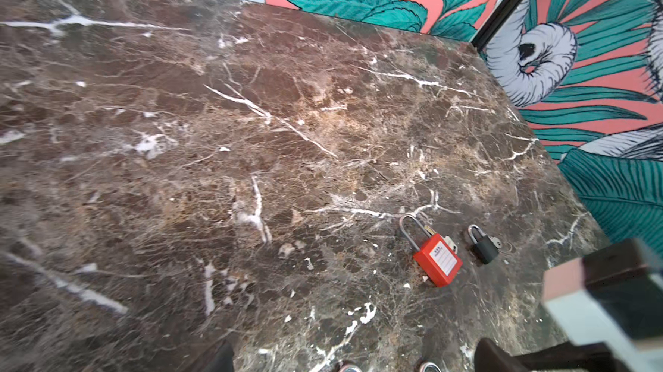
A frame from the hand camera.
Question: With pixel x increasing to the right, is the red padlock seen at (434, 256)'s x-coordinate minus the image centre's x positive or negative?
A. negative
B. positive
Answer: B.

Question: In standard image coordinates, is the x value of the small black padlock seen at (483, 247) less than half the image width?
A. yes
B. no
Answer: B.

Question: Which way, left or right, should the robot turn its wrist to bring the red padlock seen at (434, 256) to the middle of the picture?
A. right
B. left
Answer: A.

